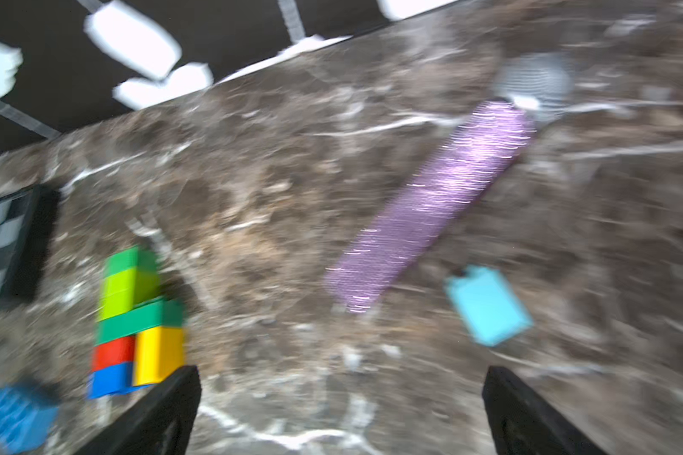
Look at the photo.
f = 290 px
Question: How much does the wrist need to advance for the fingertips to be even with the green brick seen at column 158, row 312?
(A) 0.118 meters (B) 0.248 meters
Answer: (A)

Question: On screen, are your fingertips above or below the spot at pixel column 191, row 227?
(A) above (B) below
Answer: (B)

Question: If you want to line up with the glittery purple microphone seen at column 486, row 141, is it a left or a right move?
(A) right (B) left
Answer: (A)

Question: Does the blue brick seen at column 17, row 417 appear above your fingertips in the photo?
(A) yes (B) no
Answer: (B)

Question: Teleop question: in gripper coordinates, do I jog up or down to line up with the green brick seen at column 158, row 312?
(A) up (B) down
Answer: (B)

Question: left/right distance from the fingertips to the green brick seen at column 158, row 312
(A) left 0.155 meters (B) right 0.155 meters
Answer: (A)

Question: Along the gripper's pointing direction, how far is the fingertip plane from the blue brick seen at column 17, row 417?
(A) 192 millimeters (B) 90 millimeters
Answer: (B)

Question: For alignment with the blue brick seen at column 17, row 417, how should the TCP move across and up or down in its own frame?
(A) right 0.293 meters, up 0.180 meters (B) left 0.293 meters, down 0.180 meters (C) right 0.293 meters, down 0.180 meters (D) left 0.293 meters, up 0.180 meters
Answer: (B)

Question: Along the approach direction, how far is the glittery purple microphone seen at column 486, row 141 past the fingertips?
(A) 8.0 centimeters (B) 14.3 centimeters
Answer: (B)

